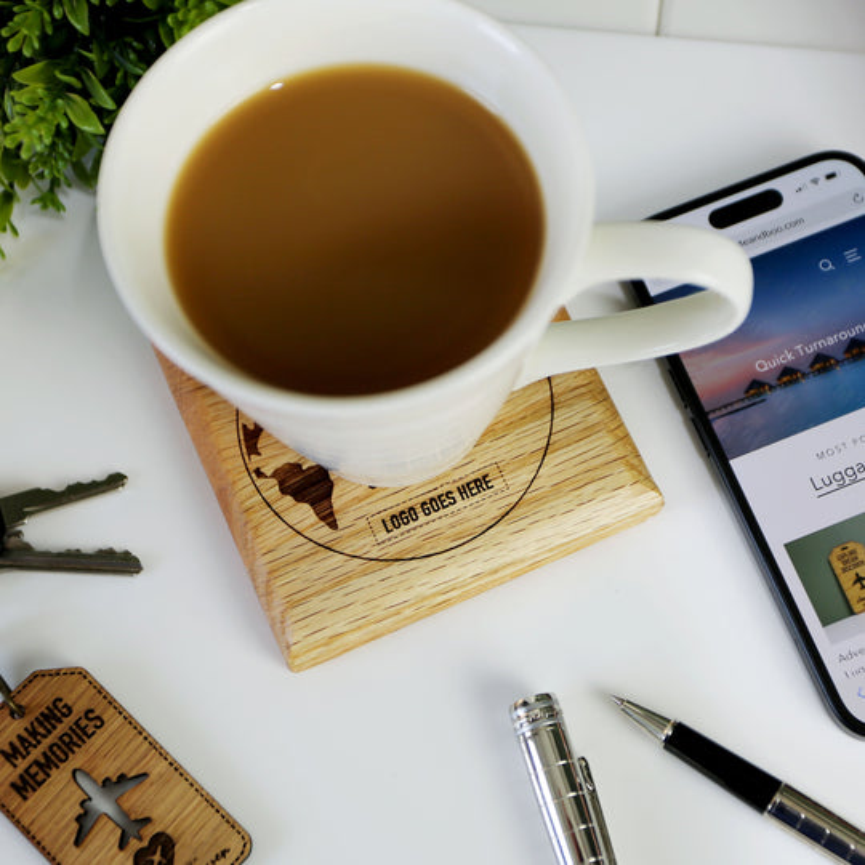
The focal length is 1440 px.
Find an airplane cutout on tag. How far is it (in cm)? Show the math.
Location: (108, 806)
Endpoints: (77, 769), (138, 840)
Size in pixels = √((138 − 77)² + (840 − 769)²) = 94 px
True size ≈ 2.0 cm
Depth = focal length × true size ÷ size in pixels = 1440 × 2.0 ÷ 94 = 30.6 cm
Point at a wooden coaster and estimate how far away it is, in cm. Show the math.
Location: (415, 531)
Endpoints: (237, 540), (651, 478)
Size in pixels = √((651 − 237)² + (540 − 478)²) = 419 px
True size ≈ 9.5 cm
Depth = focal length × true size ÷ size in pixels = 1440 × 9.5 ÷ 419 = 32.6 cm
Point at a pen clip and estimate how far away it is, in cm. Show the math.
Location: (595, 806)
Endpoints: (580, 758), (612, 864)
Size in pixels = √((612 − 580)² + (864 − 758)²) = 111 px
True size ≈ 2.4 cm
Depth = focal length × true size ÷ size in pixels = 1440 × 2.4 ÷ 111 = 31.1 cm
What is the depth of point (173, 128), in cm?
26.6
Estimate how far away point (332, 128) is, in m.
0.28
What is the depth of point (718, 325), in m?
0.27
